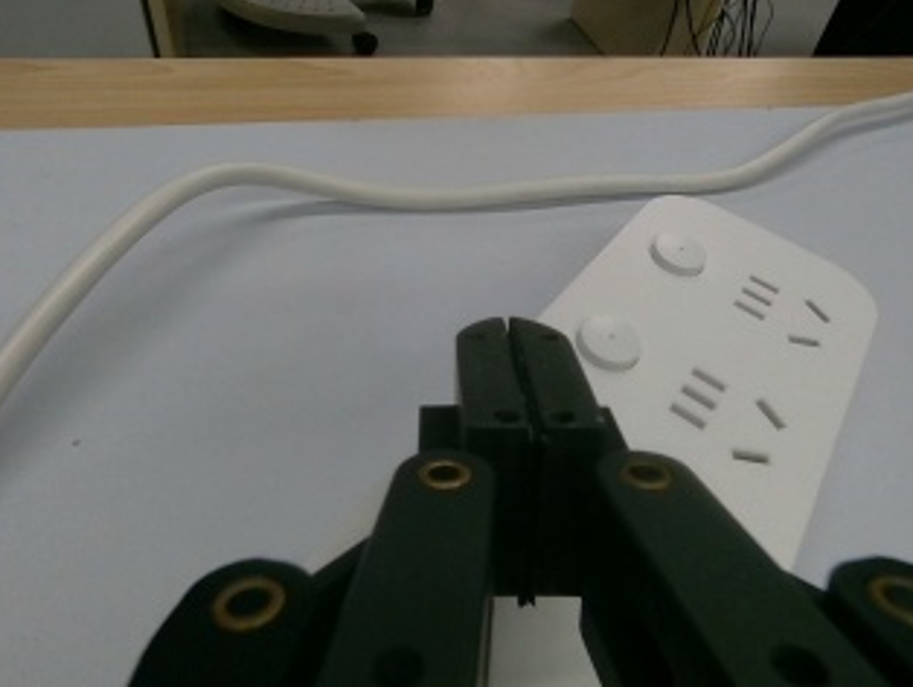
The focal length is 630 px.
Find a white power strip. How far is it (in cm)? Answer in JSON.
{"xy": [716, 324], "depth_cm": 15.3}
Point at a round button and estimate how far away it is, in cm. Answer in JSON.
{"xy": [606, 339], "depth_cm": 14.2}
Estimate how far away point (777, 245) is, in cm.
17.6
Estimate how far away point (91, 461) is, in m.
0.142
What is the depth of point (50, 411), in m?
0.149
